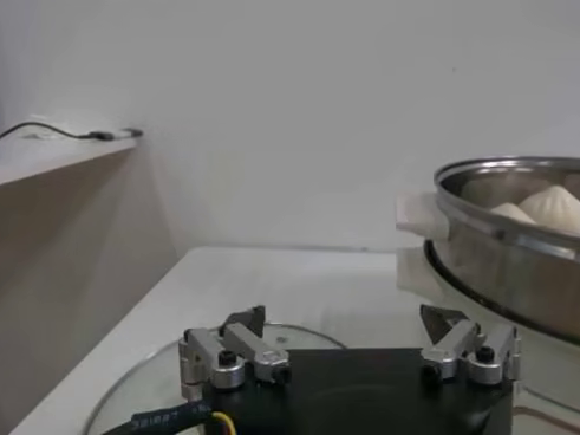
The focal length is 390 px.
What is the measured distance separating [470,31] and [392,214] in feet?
1.05

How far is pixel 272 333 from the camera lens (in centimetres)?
49.4

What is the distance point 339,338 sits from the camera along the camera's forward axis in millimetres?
485

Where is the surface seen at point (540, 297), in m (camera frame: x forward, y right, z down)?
(0.244, 0.167, 0.053)

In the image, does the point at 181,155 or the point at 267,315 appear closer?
the point at 267,315

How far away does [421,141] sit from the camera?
64.5 centimetres

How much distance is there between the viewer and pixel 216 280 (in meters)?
0.64

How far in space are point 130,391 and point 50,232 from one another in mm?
543

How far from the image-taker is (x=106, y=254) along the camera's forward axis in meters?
0.83

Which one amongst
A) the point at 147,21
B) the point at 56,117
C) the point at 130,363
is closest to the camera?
the point at 130,363

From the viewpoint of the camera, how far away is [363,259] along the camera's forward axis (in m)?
0.69

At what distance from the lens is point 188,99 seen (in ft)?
2.27

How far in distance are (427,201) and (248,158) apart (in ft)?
1.36

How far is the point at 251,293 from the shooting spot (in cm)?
59.9

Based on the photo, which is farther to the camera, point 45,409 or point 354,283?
point 354,283

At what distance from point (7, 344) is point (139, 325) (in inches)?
25.24

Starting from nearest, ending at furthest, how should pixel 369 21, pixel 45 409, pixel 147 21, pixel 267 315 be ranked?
pixel 45 409 → pixel 267 315 → pixel 369 21 → pixel 147 21

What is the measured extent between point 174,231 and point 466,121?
0.57 metres

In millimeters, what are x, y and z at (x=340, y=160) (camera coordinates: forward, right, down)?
(681, 90, -101)

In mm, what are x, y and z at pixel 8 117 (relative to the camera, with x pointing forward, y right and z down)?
(764, -520, -185)

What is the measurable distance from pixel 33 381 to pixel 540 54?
4.167 feet

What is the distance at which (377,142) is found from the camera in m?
0.66

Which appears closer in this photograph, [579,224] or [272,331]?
[579,224]
